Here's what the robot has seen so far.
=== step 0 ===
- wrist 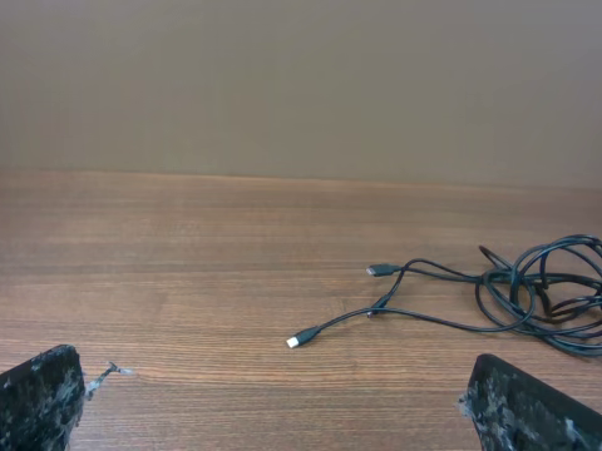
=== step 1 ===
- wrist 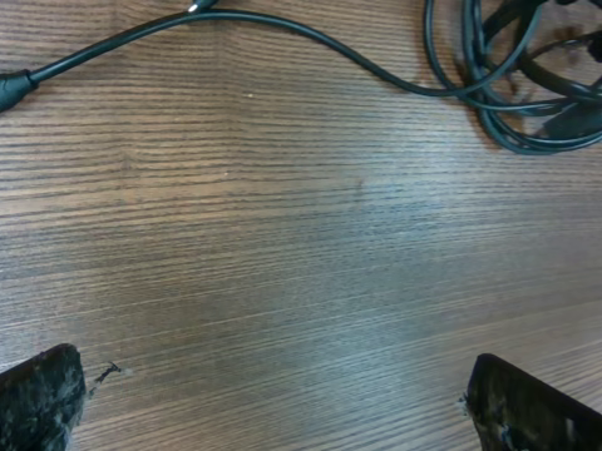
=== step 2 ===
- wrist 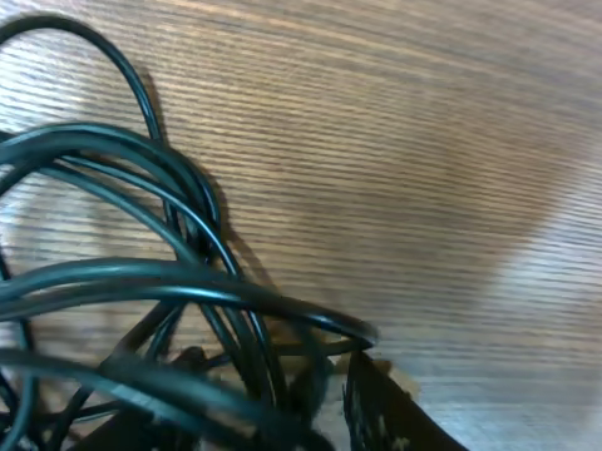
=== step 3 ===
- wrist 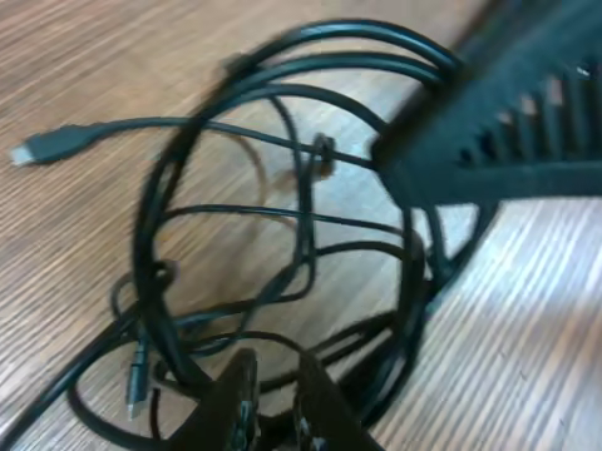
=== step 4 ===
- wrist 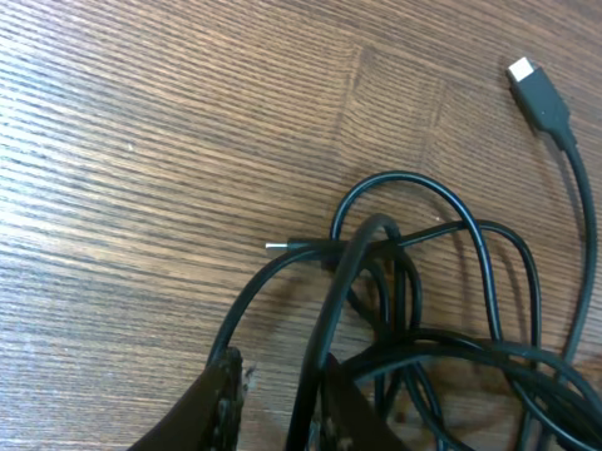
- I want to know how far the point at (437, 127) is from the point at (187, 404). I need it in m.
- 0.134 m
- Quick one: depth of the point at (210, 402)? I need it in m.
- 0.068 m
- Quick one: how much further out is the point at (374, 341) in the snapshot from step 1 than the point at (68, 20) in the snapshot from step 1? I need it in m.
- 0.089 m
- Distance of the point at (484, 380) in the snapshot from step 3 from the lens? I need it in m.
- 0.264 m
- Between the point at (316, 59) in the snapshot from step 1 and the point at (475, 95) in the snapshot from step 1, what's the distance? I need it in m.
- 0.087 m
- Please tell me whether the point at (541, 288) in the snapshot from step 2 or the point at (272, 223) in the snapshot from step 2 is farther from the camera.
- the point at (541, 288) in the snapshot from step 2
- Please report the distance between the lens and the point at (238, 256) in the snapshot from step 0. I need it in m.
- 0.431 m
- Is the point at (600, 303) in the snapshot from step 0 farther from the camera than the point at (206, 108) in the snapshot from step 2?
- yes
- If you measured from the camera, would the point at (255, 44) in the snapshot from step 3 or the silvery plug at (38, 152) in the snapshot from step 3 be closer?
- the silvery plug at (38, 152) in the snapshot from step 3
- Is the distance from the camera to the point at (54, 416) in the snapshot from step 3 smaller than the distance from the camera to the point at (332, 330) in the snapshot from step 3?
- yes
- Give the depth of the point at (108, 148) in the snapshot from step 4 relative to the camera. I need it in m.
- 0.120 m
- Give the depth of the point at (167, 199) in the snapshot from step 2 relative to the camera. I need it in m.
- 0.115 m
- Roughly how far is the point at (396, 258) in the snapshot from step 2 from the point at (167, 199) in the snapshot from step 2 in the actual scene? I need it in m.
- 0.081 m
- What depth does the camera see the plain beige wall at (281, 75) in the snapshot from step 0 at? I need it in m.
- 0.549 m
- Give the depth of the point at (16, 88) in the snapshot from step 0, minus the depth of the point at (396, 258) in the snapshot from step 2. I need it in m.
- 0.387 m
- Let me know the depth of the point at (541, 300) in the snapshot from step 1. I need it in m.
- 0.278 m
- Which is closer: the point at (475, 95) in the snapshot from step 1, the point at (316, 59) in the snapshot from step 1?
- the point at (316, 59) in the snapshot from step 1
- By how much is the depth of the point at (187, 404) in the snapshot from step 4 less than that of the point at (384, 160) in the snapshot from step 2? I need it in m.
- 0.076 m
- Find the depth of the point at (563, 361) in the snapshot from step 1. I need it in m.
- 0.307 m
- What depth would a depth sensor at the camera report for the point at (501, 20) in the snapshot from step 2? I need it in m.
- 0.152 m
